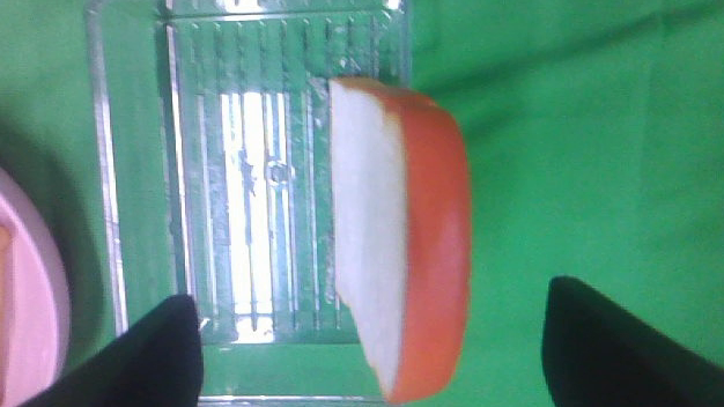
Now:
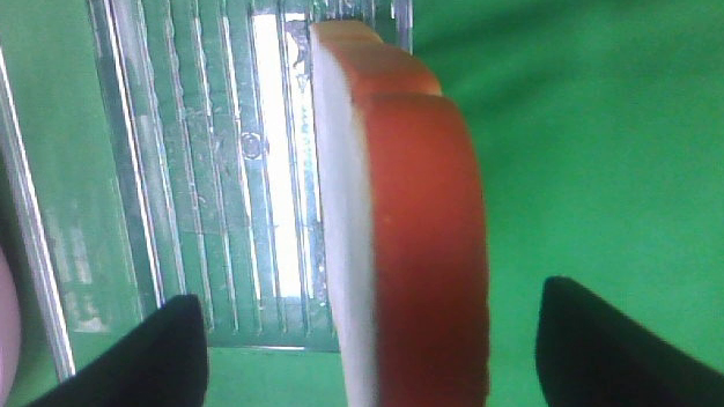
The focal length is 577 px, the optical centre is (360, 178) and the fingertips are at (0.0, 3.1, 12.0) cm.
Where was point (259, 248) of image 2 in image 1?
[279, 255]
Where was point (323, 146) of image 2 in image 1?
[339, 165]
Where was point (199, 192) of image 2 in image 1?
[232, 211]
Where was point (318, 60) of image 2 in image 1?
[341, 100]
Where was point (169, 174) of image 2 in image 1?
[209, 196]
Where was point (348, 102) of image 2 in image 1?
[379, 113]
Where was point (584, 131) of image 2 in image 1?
[533, 158]
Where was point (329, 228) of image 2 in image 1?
[342, 229]
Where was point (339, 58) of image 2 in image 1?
[367, 90]
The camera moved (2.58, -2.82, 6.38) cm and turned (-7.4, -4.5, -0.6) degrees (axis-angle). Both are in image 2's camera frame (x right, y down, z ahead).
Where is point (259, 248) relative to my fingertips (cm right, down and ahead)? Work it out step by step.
Same point in image 1: (279, 255)
Lens distortion: small
Without the rotation = (279, 255) rotated by (7.4, 4.5, 0.6) degrees = (325, 179)
Disparity in y = 179 - 248 = -69 px
Pixels from centre = 179 - 178 = 1 px
Depth = (focal length * move down - pixels from centre * move ahead) / disparity = (577 * (-2.82) - 1 * 6.38) / (-69) = (-1627.14 - 6.38) / (-69) = -1633.52 / (-69) = 23.7 cm
Right of the camera = (x - centre x) * depth / focal length = (259 - 360) * 23.7 / 577 = -4.1 cm
Down from the camera = (y - centre y) * depth / focal length = (248 - 178) * 23.7 / 577 = 2.9 cm
Offset = (right, down, depth) - fingertips = (-4.1, 2.9, 23.7) - (0.0, 3.1, 12.0) = (-4.1, -0.2, 11.7) cm
Between the fingers? no
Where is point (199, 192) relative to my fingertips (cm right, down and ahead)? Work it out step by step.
Same point in image 1: (232, 211)
Lens distortion: small
Without the rotation = (232, 211) rotated by (7.4, 4.5, 0.6) degrees = (279, 135)
Disparity in x = 279 - 199 = 80 px
Pixels from centre = 279 - 360 = -81 px
Depth = (focal length * move right - pixels from centre * move ahead) / disparity = (577 * 2.58 - (-81) * 6.38) / 80 = (1488.66 - (-516.78)) / 80 = 2005.44 / 80 = 25.1 cm
Right of the camera = (x - centre x) * depth / focal length = (199 - 360) * 25.1 / 577 = -7.0 cm
Down from the camera = (y - centre y) * depth / focal length = (192 - 178) * 25.1 / 577 = 0.6 cm
Offset = (right, down, depth) - fingertips = (-7.0, 0.6, 25.1) - (0.0, 3.1, 12.0) = (-7.0, -2.5, 13.1) cm
Between the fingers? no
